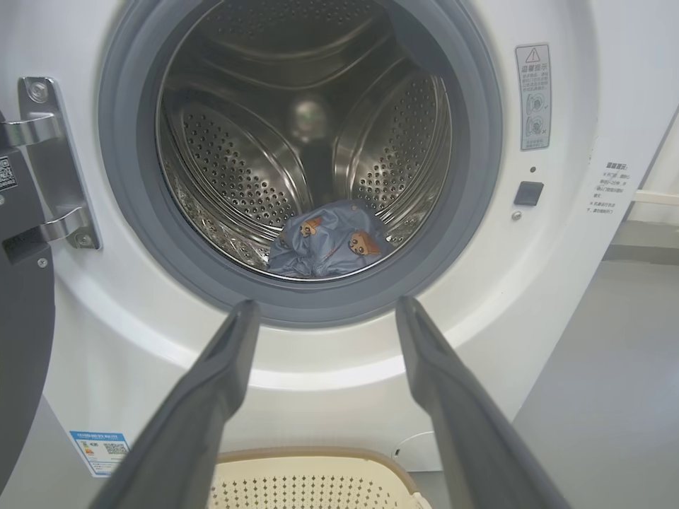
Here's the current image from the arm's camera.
Along the viewing direction, how far away is the drum at (x=319, y=174)?

I'd say 60.8 cm.

Quick one: depth of pixel (x=136, y=178)?

Roughly 27.0 cm.

does pixel (x=651, y=243) exceed 200 cm in distance from the camera
(yes/no)

no

Does pixel (x=653, y=112) appear closer to the camera than pixel (x=637, y=249) in this picture? (yes/no)

yes

Please give distance of the drum at (x=319, y=174) from pixel (x=136, y=178).

Somewhere around 37.0 cm.

depth of pixel (x=90, y=377)

Roughly 35.4 cm from the viewpoint.

Is the separation between pixel (x=97, y=273) and the camera under 70 cm? (yes/no)

yes

Length of the straight line joining pixel (x=90, y=377) and pixel (x=653, y=112)?

I get 56.8 cm.

